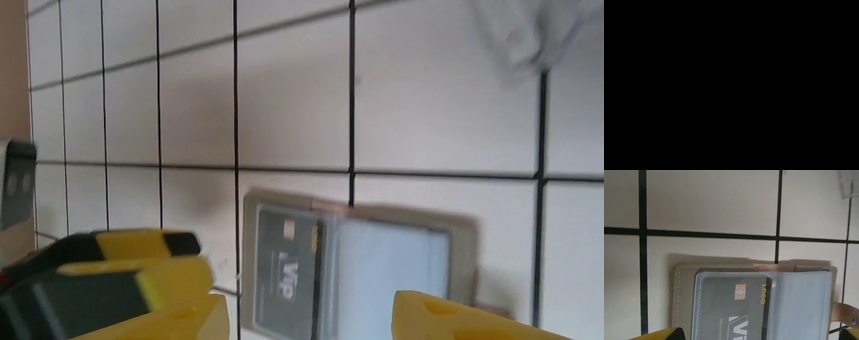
Is the dark card at [731, 334] inside 3 centimetres of the manipulator's finger tips?
Options: Yes | No
No
